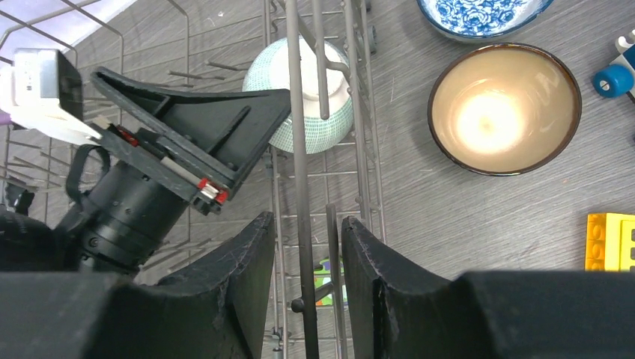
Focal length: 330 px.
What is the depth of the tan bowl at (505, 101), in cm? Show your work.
Actual size ≈ 10.9 cm
Opposite edges: (504, 43), (504, 174)
Size in pixels = 174 - 43 = 131 px
Distance from the camera = focal length × actual size / size in pixels = 330 × 10.9 / 131 = 27.5 cm
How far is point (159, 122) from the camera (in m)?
0.182
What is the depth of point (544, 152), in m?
0.257
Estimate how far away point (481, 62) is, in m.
0.278
